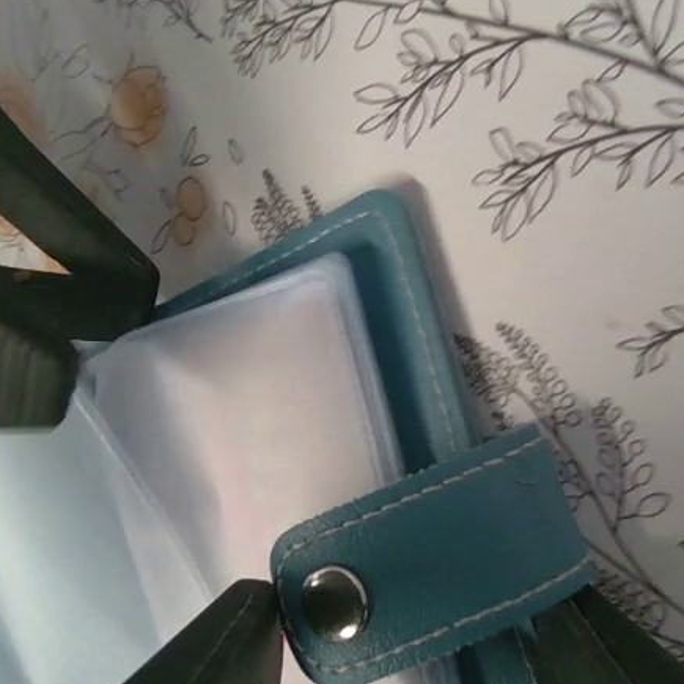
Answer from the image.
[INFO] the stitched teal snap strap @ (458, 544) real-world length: 4.0 cm
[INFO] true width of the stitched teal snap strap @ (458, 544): 2.2 cm
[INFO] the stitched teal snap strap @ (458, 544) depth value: 8.4 cm
